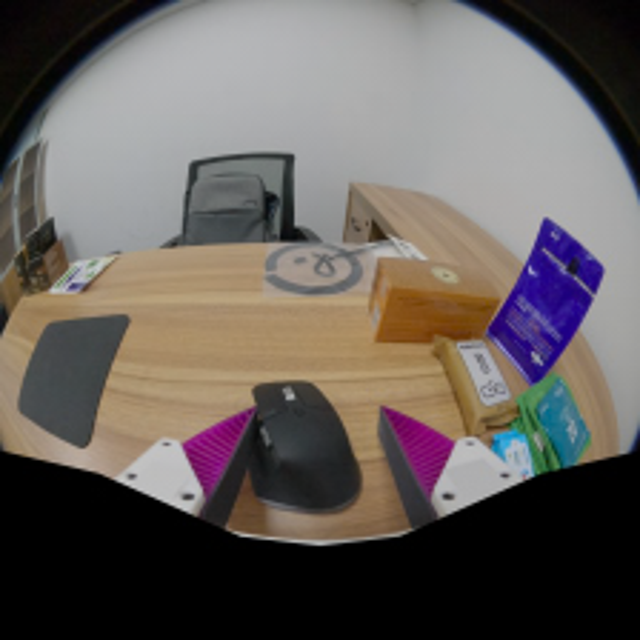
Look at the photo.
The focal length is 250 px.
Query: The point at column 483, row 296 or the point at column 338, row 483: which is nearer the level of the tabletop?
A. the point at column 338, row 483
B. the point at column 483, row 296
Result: A.
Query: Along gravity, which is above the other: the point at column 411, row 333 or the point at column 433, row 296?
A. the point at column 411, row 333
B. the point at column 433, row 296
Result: B.
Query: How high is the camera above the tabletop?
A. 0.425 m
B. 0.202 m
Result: B.
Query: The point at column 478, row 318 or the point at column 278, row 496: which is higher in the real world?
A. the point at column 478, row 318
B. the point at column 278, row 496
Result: A.
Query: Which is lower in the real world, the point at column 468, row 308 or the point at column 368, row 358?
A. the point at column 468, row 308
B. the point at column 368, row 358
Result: B.
